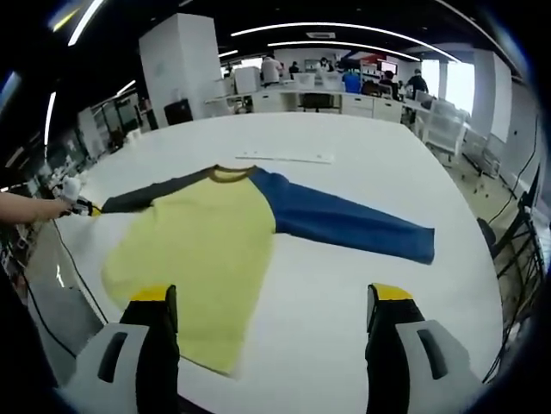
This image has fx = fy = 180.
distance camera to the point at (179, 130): 1.01 metres
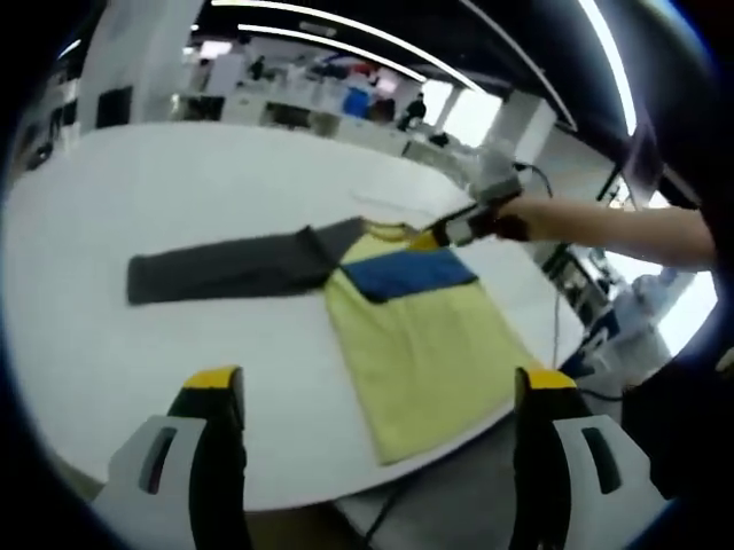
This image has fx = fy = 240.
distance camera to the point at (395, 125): 2.42 metres
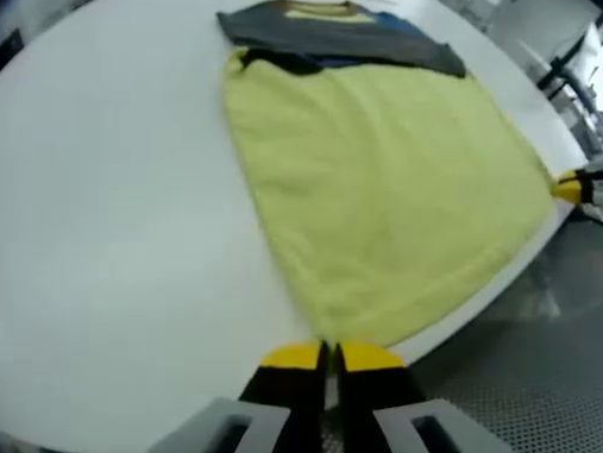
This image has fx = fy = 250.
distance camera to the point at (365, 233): 0.14 metres
